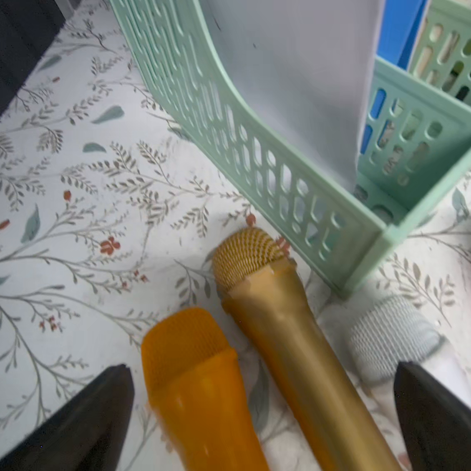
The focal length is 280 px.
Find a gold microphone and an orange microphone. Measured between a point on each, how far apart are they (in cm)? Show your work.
Gold microphone: pixel (258, 280), depth ≈ 15.1 cm
Orange microphone: pixel (191, 372), depth ≈ 13.1 cm
Gap in the image plane ≈ 4.8 cm
Depth gap = 15.1 − 13.1 = 2.0 cm
Distance = √(gap in the image plane² + depth gap²) = √(4.8² + 2.0²) = 5.2 cm
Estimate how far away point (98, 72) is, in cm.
30.6
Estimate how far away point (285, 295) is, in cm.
15.2
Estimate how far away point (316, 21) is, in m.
0.10
